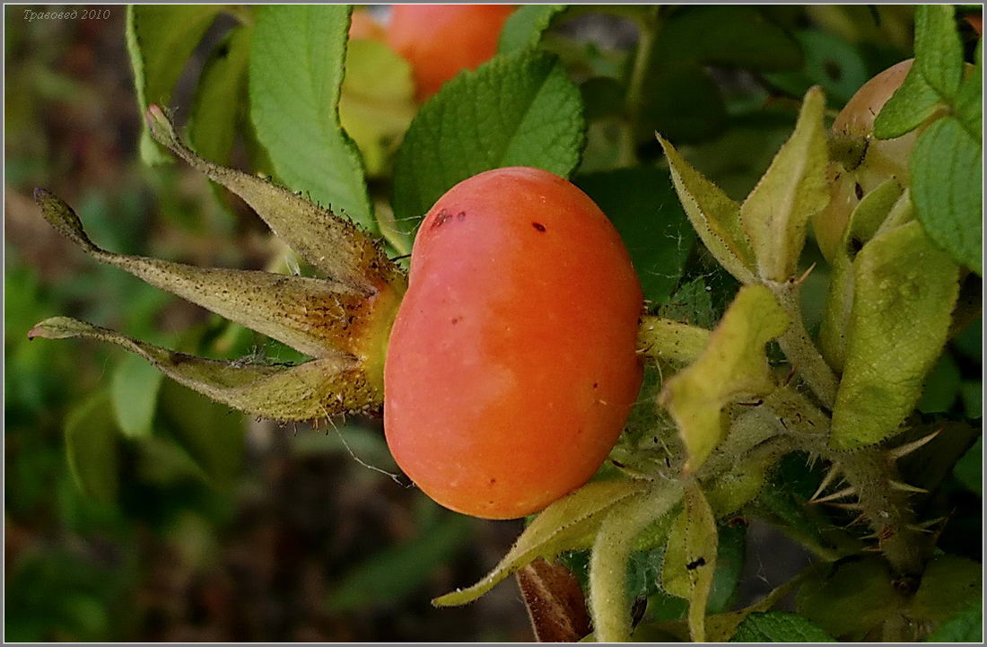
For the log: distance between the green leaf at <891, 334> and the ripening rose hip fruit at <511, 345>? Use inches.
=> Measured point to point, the green leaf at <891, 334> and the ripening rose hip fruit at <511, 345> are 1.1 in apart.
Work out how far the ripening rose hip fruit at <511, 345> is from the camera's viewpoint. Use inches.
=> Looking through the camera, the ripening rose hip fruit at <511, 345> is about 4.1 in away.
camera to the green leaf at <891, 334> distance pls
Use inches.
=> The green leaf at <891, 334> lies at roughly 4.2 in from the camera.
